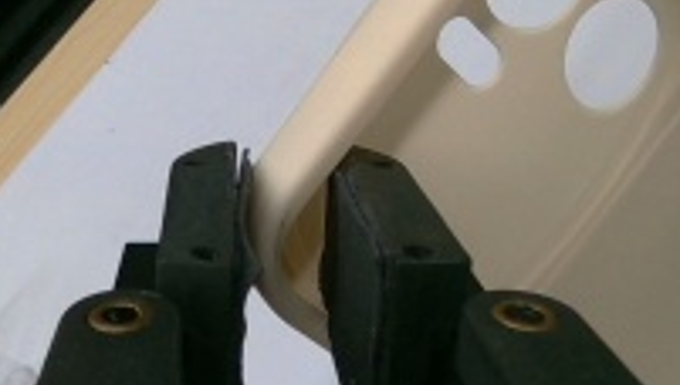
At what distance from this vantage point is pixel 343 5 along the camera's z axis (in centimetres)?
37.5

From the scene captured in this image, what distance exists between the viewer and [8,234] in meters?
0.39

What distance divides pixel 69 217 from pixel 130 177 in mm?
40

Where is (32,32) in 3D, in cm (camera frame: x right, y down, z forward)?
(-76.7, -40.2, 175.0)

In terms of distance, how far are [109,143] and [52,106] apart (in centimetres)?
10.3

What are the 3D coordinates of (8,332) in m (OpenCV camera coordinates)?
(-0.165, 0.070, 0.345)

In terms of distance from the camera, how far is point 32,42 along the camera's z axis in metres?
1.72

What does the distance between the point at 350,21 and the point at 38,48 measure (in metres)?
1.53

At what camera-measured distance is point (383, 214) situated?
0.290ft

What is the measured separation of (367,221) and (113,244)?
11.27 inches

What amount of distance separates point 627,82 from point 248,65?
0.588 ft

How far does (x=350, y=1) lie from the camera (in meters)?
0.37

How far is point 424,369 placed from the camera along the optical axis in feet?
0.27

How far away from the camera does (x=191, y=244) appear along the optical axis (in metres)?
0.08

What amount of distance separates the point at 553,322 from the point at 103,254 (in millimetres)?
306

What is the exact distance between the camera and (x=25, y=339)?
33.8 centimetres

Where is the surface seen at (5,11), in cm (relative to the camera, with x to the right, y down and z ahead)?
(-89.1, -48.4, 185.8)

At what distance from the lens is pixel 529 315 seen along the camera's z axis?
0.254ft
